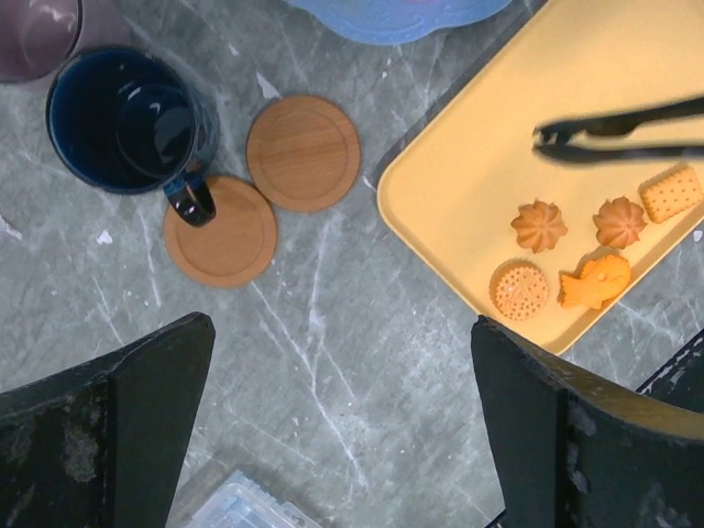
From the camera's view, a person staring at the translucent mauve mug @ x=11, y=39 hears 'look at the dark-blue mug @ x=131, y=120'. Which way do they turn, left or right? right
Which direction should the translucent mauve mug @ x=11, y=39 be nudged, right or left, to bring it sideways toward the dark-blue mug @ x=131, y=120 in the picture? right
Sliding the camera sideways to centre the yellow tray @ x=604, y=55, which way should it move, right or left? right
For someone facing the lens head-on, which arm, left or right, could reach the yellow tray @ x=604, y=55 without crossing their body? left
Suppose you tipped the photo onto its side so its top edge faced right. Which of the translucent mauve mug @ x=11, y=39 or the dark-blue mug @ x=131, y=120 would sit nearer the right edge? the translucent mauve mug
